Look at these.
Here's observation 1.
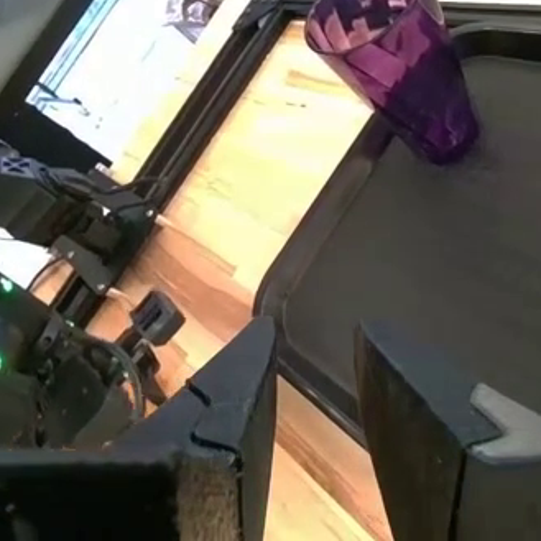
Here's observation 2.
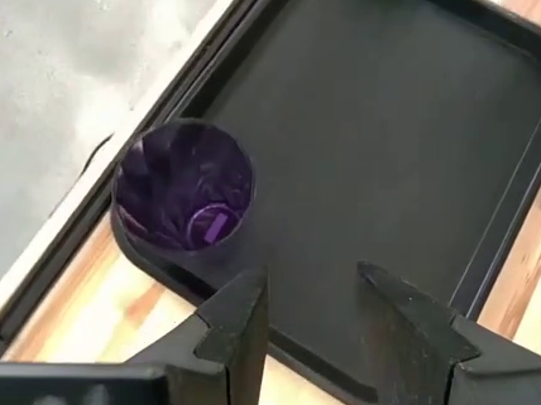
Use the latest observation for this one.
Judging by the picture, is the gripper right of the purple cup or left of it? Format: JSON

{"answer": "right"}

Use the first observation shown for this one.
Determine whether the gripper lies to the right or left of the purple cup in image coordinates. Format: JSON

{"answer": "left"}

